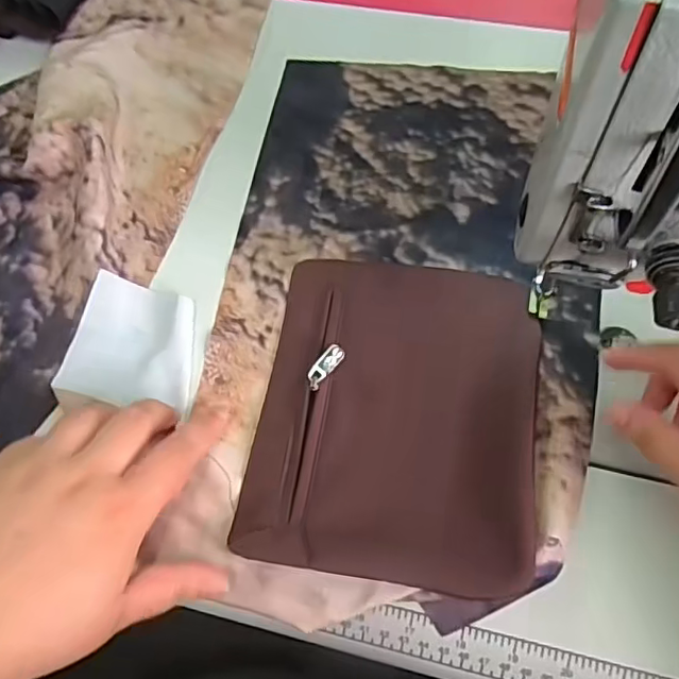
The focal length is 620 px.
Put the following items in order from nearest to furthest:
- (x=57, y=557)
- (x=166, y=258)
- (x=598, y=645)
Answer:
(x=57, y=557) → (x=598, y=645) → (x=166, y=258)

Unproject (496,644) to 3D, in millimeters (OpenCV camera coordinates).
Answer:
(77, 149, 304)

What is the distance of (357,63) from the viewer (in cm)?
47.8

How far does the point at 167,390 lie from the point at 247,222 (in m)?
0.126

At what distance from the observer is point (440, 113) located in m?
0.452

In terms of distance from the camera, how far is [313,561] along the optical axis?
30.6 cm

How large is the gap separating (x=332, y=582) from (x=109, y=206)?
0.917 feet

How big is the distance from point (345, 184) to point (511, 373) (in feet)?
0.584

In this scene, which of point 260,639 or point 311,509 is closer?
point 311,509

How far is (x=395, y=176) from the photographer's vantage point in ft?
1.400

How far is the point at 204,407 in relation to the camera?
358 millimetres

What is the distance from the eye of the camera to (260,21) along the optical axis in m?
0.503

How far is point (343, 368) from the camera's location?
356 mm

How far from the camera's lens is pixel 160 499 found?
0.283m

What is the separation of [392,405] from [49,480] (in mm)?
173

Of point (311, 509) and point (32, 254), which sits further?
point (32, 254)

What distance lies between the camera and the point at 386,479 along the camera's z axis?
328mm

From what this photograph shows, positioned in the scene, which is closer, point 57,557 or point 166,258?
point 57,557

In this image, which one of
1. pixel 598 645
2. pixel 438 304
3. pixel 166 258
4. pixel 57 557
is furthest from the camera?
pixel 166 258

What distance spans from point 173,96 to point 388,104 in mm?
160

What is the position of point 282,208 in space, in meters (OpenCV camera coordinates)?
(-0.039, -0.088, 0.420)

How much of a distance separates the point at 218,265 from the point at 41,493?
18.7 centimetres

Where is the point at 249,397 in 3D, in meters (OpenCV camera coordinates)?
(-0.052, 0.034, 0.362)
